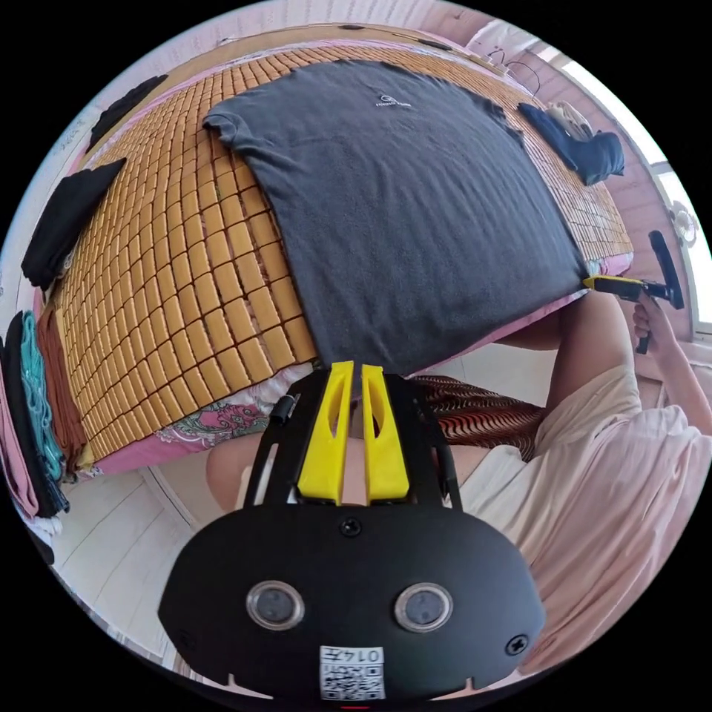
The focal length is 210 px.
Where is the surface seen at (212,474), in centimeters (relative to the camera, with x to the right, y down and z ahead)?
(-18.3, 13.8, 19.9)

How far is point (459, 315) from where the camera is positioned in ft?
0.704

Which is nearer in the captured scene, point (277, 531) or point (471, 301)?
point (277, 531)

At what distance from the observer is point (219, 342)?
7.22 inches

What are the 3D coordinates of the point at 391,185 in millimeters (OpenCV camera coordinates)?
(37, -204, 189)

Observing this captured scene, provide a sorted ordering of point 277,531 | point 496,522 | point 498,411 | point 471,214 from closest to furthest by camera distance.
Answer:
point 277,531 < point 496,522 < point 471,214 < point 498,411

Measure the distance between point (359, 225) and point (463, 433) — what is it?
1.048 ft

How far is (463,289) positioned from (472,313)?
29 millimetres

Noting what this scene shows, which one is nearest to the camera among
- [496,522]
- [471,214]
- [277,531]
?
[277,531]

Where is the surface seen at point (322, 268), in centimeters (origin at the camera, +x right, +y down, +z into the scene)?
(-3.6, -9.1, 18.9)

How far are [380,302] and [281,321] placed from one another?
0.099 meters

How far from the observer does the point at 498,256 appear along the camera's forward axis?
0.212 metres

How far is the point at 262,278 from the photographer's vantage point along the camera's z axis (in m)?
0.188

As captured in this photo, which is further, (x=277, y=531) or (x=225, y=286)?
(x=225, y=286)

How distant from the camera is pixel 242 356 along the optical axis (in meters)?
0.190

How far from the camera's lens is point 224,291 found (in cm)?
18.0

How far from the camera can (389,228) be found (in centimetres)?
19.3

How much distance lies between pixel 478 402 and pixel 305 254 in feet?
1.490

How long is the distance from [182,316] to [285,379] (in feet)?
0.458

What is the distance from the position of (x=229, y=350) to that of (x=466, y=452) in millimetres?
289

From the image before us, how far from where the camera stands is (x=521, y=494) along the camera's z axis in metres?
0.164

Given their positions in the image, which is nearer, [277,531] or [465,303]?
[277,531]

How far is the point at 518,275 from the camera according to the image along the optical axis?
0.715 feet
